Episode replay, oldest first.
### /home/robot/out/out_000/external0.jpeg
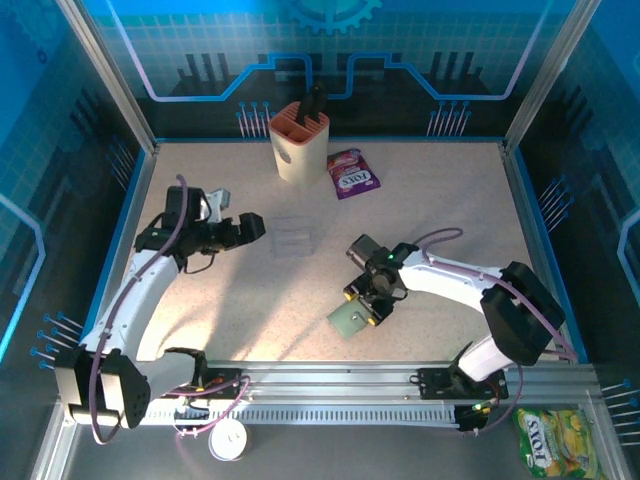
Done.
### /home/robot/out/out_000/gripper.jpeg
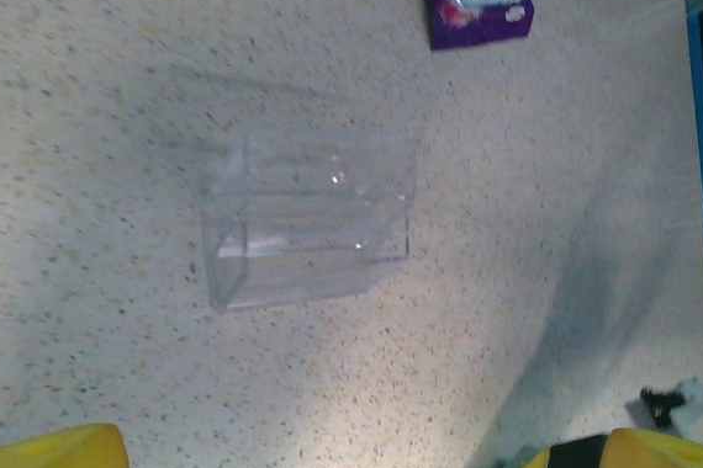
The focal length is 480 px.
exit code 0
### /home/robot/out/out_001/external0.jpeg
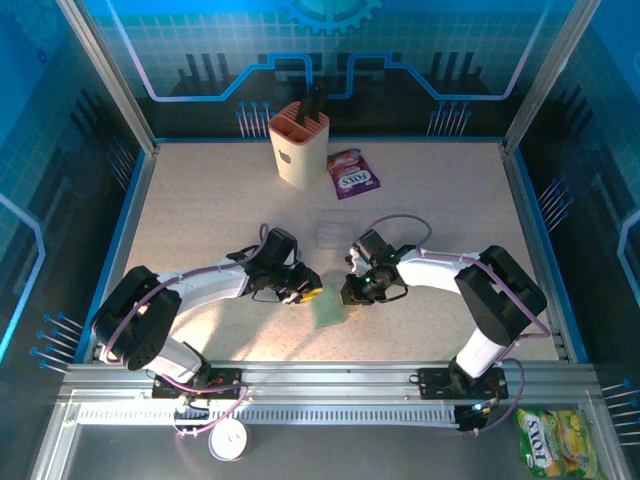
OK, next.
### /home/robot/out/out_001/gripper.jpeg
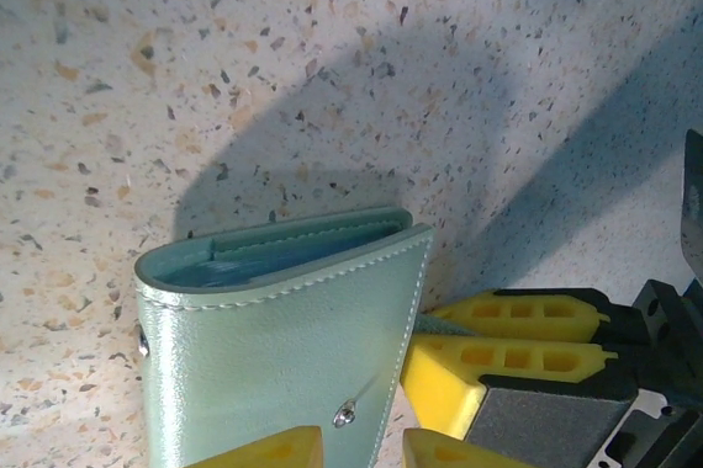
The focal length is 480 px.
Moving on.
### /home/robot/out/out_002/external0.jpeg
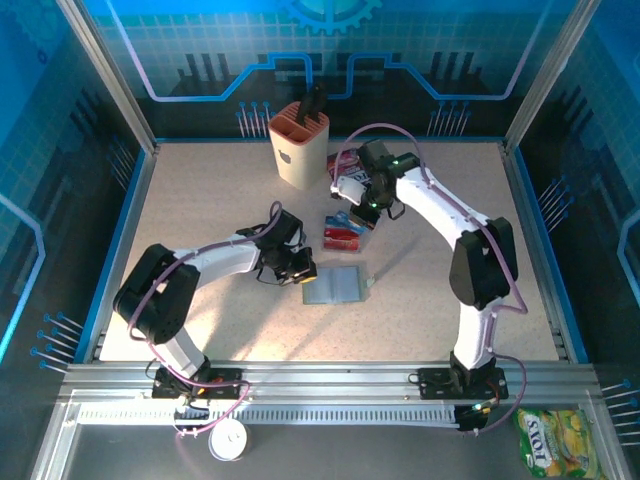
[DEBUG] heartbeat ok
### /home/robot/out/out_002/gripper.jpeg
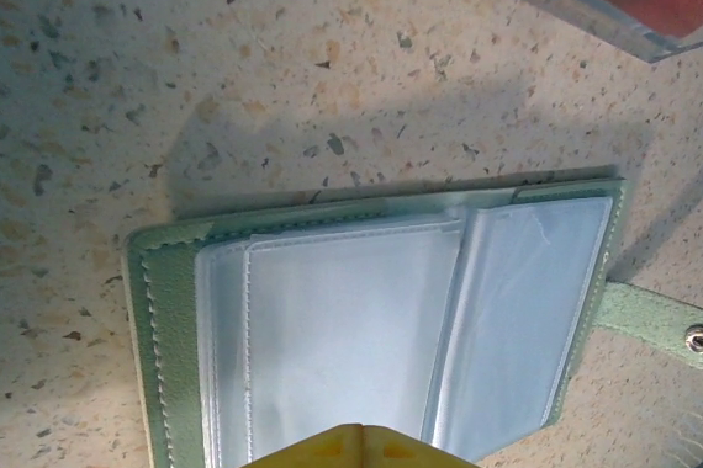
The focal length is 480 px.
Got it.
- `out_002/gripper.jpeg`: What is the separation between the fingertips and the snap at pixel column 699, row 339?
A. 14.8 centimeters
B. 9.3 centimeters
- A
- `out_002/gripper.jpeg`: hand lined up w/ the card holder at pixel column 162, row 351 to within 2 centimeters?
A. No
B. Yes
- A
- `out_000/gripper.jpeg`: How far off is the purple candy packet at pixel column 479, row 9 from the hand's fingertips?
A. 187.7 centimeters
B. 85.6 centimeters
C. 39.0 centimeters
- C
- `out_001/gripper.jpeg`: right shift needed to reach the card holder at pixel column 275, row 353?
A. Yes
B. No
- B
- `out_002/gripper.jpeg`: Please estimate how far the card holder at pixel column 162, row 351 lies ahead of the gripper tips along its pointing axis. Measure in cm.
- 0.7 centimeters
